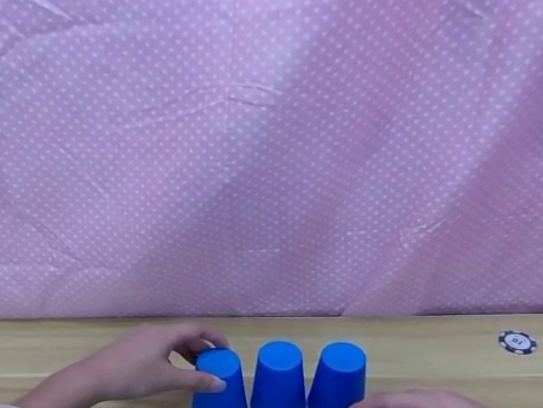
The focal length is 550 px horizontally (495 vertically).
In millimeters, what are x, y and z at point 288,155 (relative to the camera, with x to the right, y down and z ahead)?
(16, -51, 555)

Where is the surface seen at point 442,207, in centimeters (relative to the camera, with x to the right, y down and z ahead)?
(17.8, 0.6, 59.8)

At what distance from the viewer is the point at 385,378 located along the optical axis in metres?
0.58

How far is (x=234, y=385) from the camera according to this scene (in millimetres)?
517

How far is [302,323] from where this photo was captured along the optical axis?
0.69 meters

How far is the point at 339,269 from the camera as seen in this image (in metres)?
0.66

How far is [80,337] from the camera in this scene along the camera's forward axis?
668 millimetres

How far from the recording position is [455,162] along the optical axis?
581 millimetres

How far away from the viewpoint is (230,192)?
0.56 metres

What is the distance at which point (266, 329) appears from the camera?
2.206ft

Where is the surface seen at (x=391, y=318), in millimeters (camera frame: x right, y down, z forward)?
(154, 163, 701)

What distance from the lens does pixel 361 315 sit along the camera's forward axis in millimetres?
699
